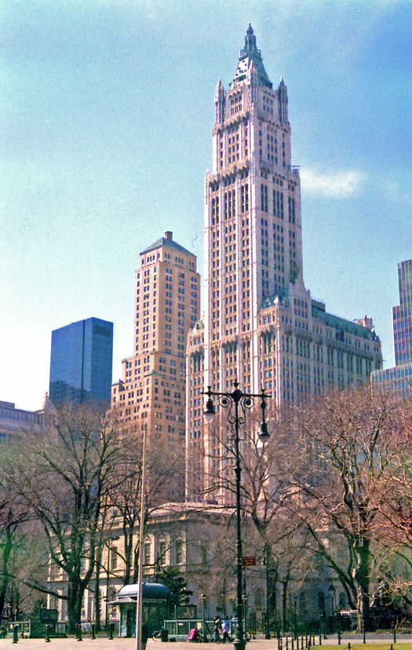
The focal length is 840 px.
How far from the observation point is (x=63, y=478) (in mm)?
67625

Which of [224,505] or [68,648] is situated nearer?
[68,648]

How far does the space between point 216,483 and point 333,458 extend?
1207cm

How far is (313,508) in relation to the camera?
187 feet

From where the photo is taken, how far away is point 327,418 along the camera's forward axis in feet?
208

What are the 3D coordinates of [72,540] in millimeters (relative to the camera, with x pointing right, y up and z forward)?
(-10127, -16353, 64125)

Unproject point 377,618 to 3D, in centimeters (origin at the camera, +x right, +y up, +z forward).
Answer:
(1016, -1745, 5016)

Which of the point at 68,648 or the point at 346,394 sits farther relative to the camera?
the point at 346,394

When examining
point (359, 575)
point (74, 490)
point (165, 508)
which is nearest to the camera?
point (359, 575)

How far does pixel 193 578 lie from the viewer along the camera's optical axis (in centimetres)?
7281

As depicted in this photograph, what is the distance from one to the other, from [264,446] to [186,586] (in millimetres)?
19877

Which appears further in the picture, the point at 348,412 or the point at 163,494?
the point at 163,494

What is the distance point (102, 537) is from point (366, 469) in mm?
24354

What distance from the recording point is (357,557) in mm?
56031

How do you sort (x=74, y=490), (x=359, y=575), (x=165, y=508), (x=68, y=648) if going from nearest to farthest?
(x=68, y=648), (x=359, y=575), (x=74, y=490), (x=165, y=508)

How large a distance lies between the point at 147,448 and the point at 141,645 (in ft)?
117

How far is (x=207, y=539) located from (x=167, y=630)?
21609mm

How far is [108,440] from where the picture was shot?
6681 centimetres

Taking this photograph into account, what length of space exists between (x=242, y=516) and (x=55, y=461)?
15.9 m

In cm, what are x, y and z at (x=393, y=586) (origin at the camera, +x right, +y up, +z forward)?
(807, -1123, 3634)

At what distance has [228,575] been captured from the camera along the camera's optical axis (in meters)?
66.7

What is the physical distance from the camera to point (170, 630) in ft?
199

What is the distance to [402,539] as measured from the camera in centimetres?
4016
